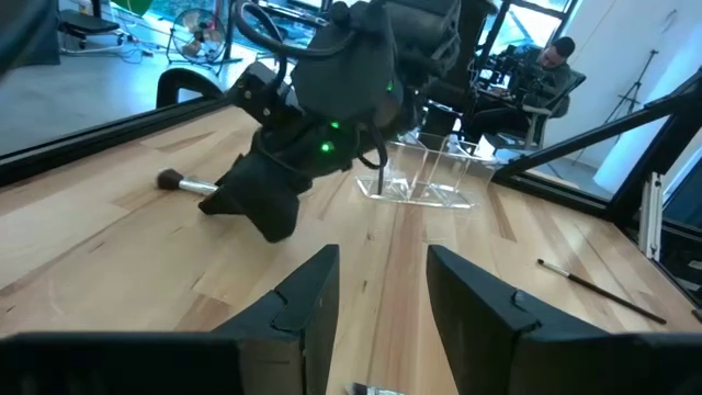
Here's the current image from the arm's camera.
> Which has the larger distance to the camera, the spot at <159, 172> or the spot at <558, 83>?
the spot at <558, 83>
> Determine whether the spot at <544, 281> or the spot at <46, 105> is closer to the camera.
the spot at <544, 281>
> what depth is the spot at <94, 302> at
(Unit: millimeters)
228 millimetres
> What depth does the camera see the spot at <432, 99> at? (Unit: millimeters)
617 millimetres
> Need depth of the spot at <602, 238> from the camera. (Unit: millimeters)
571 millimetres
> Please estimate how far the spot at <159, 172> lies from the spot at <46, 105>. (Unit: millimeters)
2574 millimetres
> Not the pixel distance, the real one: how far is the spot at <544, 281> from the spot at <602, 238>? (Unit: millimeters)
252 millimetres
